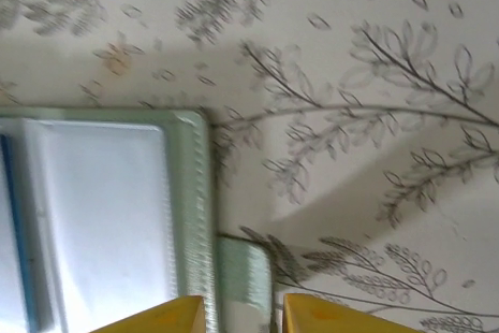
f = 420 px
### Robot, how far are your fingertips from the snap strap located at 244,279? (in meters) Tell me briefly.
About 0.043 metres straight-line.

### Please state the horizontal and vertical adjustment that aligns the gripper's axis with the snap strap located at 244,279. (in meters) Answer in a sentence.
Go 0.001 metres right and 0.023 metres down.

